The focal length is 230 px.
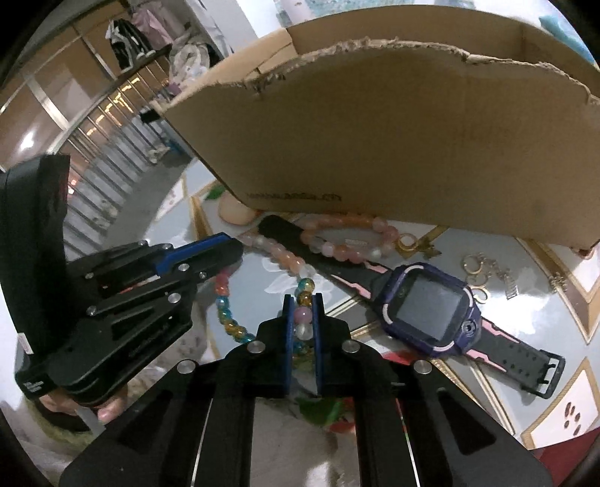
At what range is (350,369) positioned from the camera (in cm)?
6.7

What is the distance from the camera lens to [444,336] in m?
0.09

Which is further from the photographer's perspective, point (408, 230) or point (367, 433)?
point (408, 230)

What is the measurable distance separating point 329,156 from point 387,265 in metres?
0.07

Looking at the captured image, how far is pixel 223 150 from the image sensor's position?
4.99 inches

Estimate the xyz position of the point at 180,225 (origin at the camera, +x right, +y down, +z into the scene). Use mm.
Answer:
(-144, -24, 235)

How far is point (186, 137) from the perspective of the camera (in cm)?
12.2

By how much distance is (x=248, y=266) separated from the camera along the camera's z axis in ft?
0.56

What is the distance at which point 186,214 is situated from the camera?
241 mm

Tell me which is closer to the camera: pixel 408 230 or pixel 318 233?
pixel 408 230

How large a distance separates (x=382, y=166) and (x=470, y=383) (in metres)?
0.12

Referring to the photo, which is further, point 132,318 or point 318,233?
point 318,233

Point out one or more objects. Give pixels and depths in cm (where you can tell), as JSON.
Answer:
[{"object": "torn cardboard box", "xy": [394, 150], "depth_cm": 9.1}, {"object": "multicoloured bead bracelet", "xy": [225, 318]}]

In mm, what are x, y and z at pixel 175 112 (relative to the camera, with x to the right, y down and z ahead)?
(-77, -79, 102)

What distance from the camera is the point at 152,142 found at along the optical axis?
1860mm

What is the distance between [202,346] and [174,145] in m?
1.92

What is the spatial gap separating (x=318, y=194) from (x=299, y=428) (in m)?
0.15

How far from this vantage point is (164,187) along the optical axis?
1.44m
